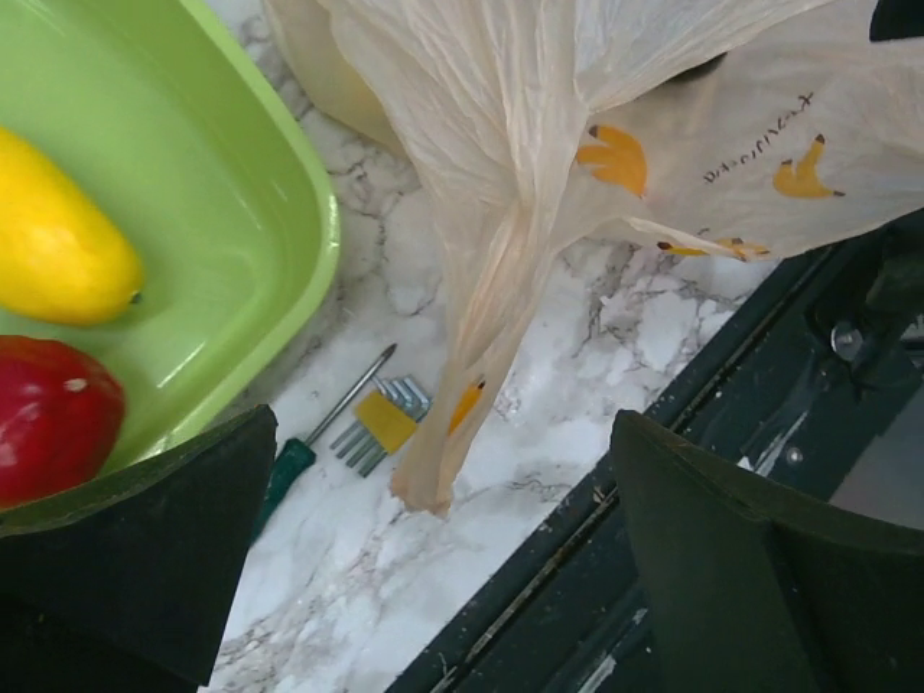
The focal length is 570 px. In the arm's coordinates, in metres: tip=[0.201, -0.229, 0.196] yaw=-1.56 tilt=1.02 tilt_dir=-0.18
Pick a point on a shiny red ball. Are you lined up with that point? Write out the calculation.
Shiny red ball: at (42, 419)
Where the gripper would land if lowered straight down: (363, 423)
Offset right in the picture ≈ -0.130 m
Offset up in the picture ≈ 0.002 m
Picture right, in the arm's axes = (cos(yaw), sin(yaw)) = (cos(-1.56), sin(-1.56)) = (0.011, -1.000)
Picture up, in the arm's axes = (-sin(yaw), cos(yaw)) = (1.000, 0.011)
Move = offset right × picture right + offset up × picture up = -0.130 × (0.011, -1.000) + 0.002 × (1.000, 0.011) = (0.001, 0.130) m
New position = tip + move = (0.201, -0.229) + (0.001, 0.130) = (0.202, -0.099) m
Distance to move = √(0.001² + 0.130²) = 0.130 m
Lined up (within 0.02 m)? 0.130 ≥ 0.02, so no
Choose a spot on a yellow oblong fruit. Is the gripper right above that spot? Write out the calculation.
Yellow oblong fruit: at (51, 247)
Where the gripper would land if lowered straight down: (363, 423)
Offset right in the picture ≈ -0.136 m
Offset up in the picture ≈ 0.072 m
Picture right, in the arm's axes = (cos(yaw), sin(yaw)) = (cos(-1.56), sin(-1.56)) = (0.011, -1.000)
Picture up, in the arm's axes = (-sin(yaw), cos(yaw)) = (1.000, 0.011)
Move = offset right × picture right + offset up × picture up = -0.136 × (0.011, -1.000) + 0.072 × (1.000, 0.011) = (0.071, 0.137) m
New position = tip + move = (0.201, -0.229) + (0.071, 0.137) = (0.272, -0.092) m
Distance to move = √(0.071² + 0.137²) = 0.154 m
Lined up (within 0.02 m)? 0.154 ≥ 0.02, so no
